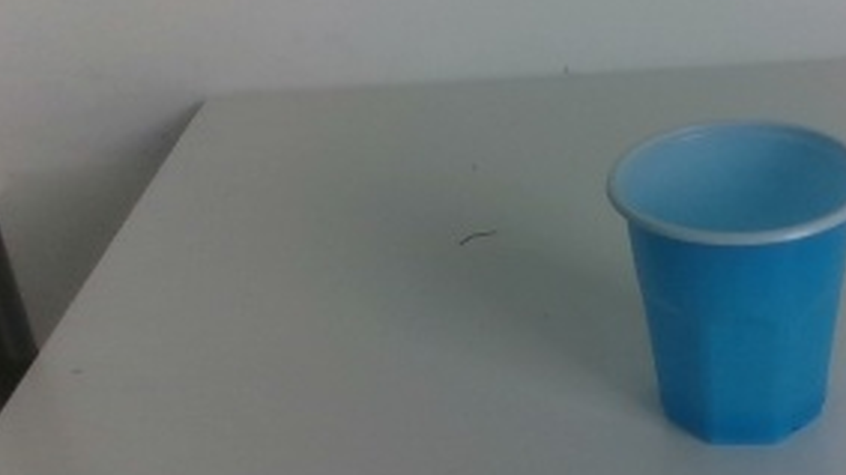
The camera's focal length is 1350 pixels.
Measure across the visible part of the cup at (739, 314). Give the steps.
True size ≈ 9.4 cm
Endpoints: (739, 123), (739, 443)
Size in the image = 443 − 123 = 320 px
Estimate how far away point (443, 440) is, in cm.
40.5
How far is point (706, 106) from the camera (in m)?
0.606
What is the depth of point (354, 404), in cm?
42.4
